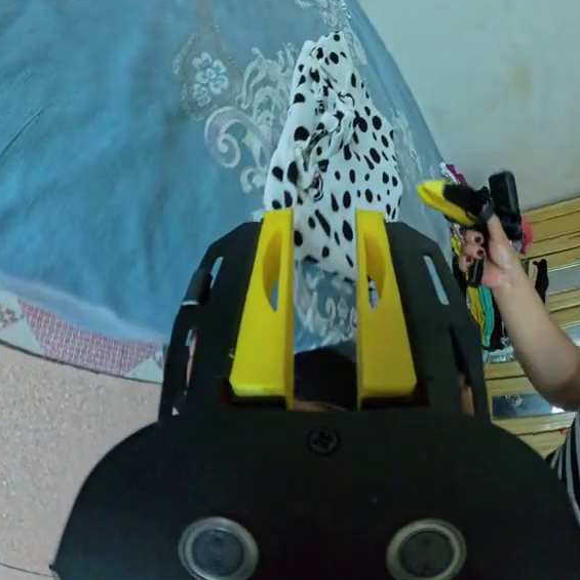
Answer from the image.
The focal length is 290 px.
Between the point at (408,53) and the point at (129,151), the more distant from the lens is the point at (408,53).
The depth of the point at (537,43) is 59.0 centimetres.
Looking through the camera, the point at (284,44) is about 33.0 centimetres away.
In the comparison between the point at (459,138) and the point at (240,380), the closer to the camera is the point at (240,380).
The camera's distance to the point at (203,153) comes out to 22.3 centimetres.
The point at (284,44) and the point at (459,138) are 137.6 centimetres apart.
